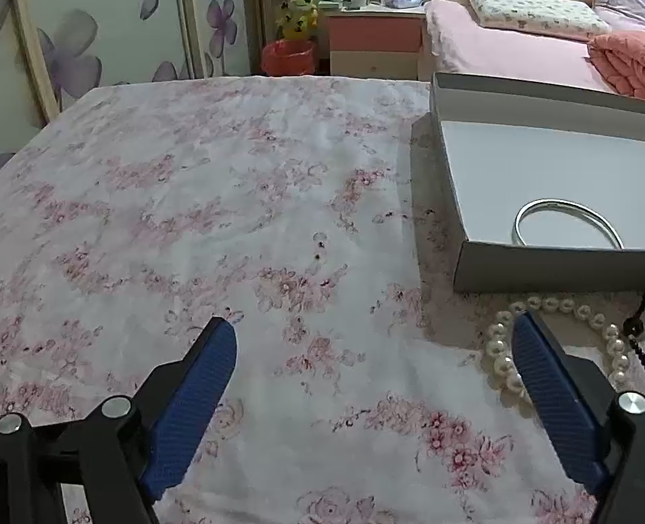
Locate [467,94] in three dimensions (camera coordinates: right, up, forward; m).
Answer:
(0.119, 0.138, 0.310)

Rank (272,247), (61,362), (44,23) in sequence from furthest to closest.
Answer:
(44,23) → (272,247) → (61,362)

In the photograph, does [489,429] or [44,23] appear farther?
[44,23]

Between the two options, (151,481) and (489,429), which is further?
(489,429)

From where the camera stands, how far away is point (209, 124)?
0.336m

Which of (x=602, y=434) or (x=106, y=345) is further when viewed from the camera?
(x=106, y=345)

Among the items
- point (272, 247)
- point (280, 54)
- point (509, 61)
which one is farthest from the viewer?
point (280, 54)

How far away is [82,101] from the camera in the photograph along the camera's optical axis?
41.3 centimetres

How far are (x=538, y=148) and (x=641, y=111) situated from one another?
0.141m

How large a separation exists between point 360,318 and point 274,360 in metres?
0.044

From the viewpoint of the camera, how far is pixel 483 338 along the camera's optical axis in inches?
7.10

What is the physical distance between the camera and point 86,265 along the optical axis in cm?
22.6

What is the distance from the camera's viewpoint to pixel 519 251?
0.172 metres

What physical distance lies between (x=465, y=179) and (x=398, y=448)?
0.598 ft

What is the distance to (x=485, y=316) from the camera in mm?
188

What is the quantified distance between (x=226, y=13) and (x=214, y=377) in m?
1.871

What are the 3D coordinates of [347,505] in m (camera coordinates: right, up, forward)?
(0.006, -0.090, 0.134)

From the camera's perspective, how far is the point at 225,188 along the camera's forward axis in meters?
0.270

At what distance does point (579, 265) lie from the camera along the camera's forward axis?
6.78 inches

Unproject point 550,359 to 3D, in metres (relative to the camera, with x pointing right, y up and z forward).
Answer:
(0.052, -0.024, 0.085)

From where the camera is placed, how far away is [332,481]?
14.2cm

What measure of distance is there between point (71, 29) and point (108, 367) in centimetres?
95.7

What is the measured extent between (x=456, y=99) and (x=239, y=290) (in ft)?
0.771
